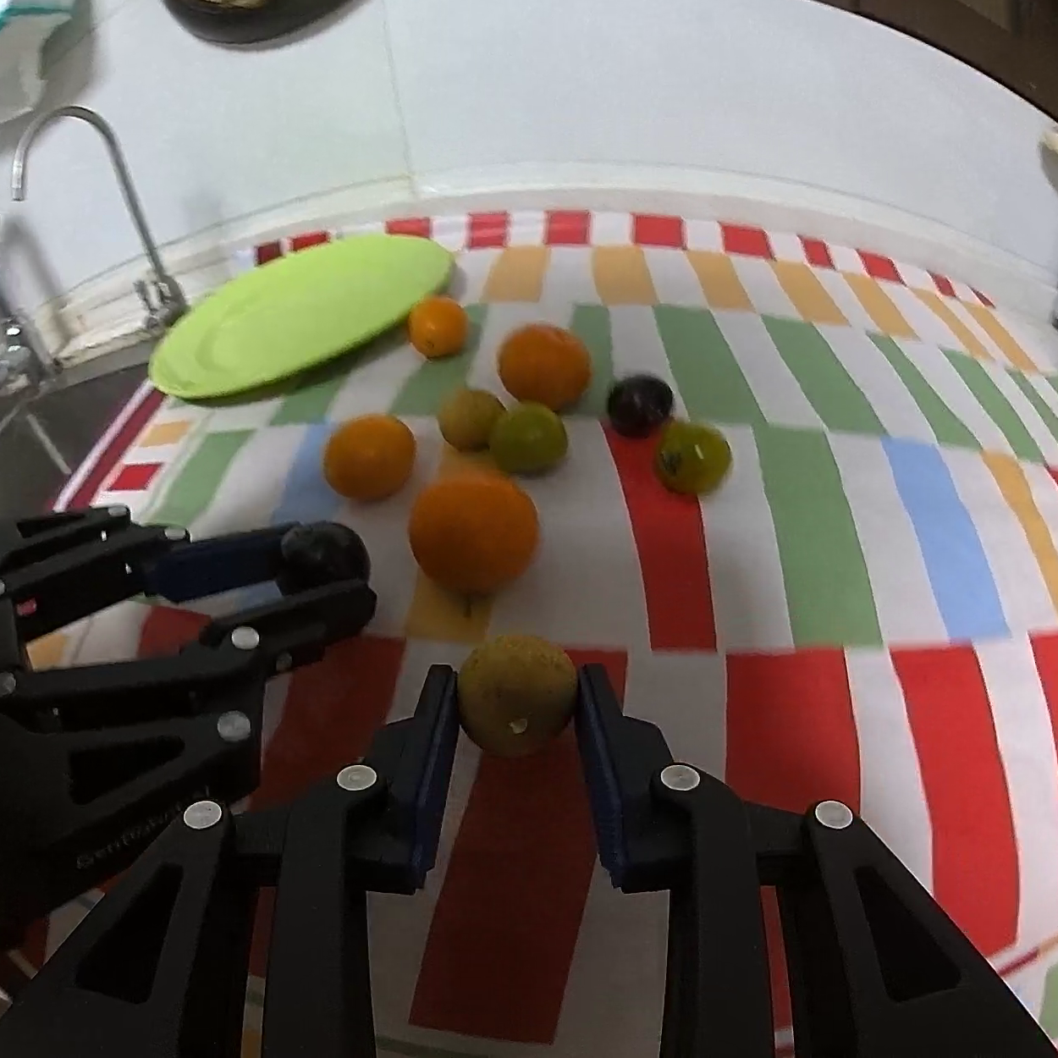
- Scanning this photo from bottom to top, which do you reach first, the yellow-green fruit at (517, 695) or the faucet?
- The yellow-green fruit.
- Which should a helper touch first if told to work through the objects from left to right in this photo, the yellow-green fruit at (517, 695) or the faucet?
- The faucet.
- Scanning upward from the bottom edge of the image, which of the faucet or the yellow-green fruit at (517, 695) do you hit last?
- The faucet.
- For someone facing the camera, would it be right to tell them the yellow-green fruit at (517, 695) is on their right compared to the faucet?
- No.
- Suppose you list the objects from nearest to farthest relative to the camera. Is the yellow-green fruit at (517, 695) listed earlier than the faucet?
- Yes.
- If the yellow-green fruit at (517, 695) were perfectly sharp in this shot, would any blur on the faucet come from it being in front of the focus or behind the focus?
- Behind the focus.
